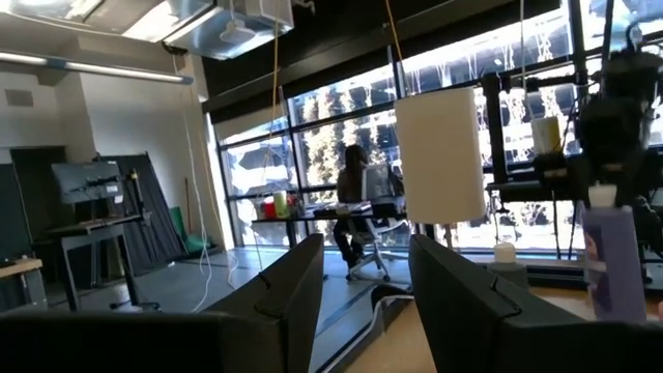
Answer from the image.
[INFO] L/R offset from the gripper to the purple bottle @ <613, 276>: Right 12 inches
[INFO] axial distance tip to the purple bottle @ <613, 276>: 9 inches
[INFO] Image-frame vertical shift to point the fingers at the purple bottle @ <613, 276>: Down
